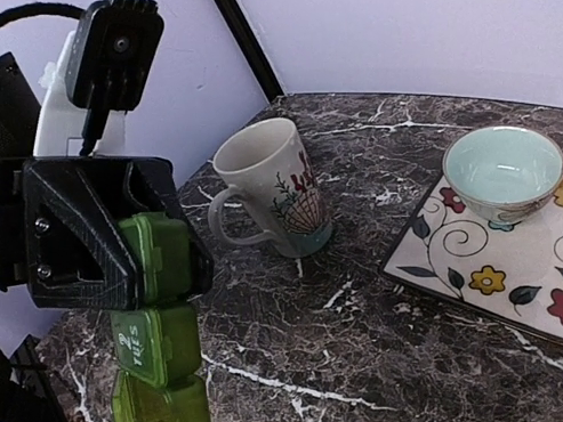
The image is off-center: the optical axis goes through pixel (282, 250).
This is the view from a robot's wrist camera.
Operator: What are the camera-frame x, y, z coordinates of the white mug, in cm? The axes are x right, y down, z forward.
Robot: (-0.3, -6.0, 37.0)
